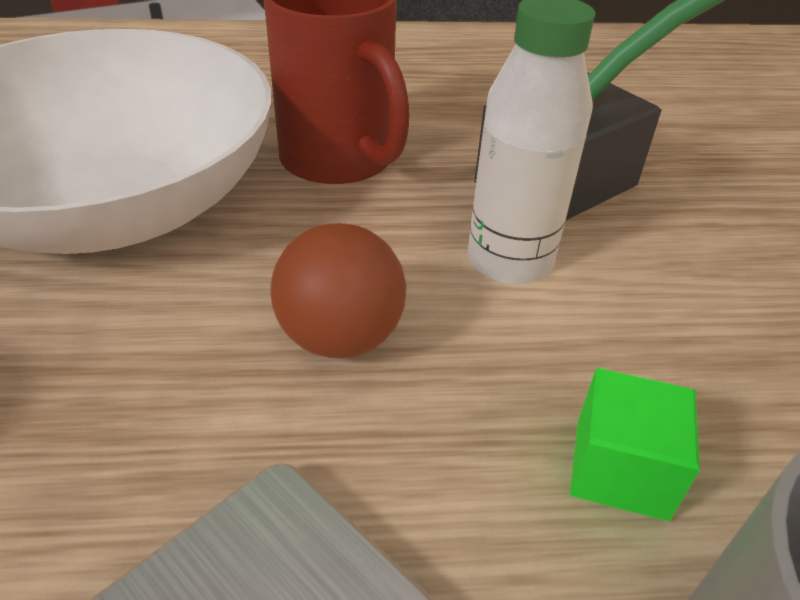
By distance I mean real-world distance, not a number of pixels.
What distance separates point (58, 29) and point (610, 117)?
1.452ft

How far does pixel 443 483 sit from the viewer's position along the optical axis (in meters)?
0.254

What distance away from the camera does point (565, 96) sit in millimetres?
276

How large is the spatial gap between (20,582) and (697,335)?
287 millimetres

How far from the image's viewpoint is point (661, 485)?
232mm

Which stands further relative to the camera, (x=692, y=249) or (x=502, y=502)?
(x=692, y=249)

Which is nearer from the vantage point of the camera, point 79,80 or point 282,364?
point 282,364

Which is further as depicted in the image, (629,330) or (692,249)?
(692,249)

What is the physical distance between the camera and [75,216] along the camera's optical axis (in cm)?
28.1

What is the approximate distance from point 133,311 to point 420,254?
0.464 ft

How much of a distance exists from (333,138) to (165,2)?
113.4 cm

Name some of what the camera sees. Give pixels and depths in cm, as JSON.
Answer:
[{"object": "cube", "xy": [636, 444], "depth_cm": 22.7}, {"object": "bottle", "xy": [532, 143], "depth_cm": 28.6}]

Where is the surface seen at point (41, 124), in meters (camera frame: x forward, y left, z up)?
(0.401, 0.211, 0.103)

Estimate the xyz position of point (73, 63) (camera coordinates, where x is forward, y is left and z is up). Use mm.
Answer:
(409, 196, 142)

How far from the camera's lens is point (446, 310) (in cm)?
32.2

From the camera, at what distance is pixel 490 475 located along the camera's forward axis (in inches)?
10.12

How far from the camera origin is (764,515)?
0.158 metres

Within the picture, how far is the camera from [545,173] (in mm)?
295
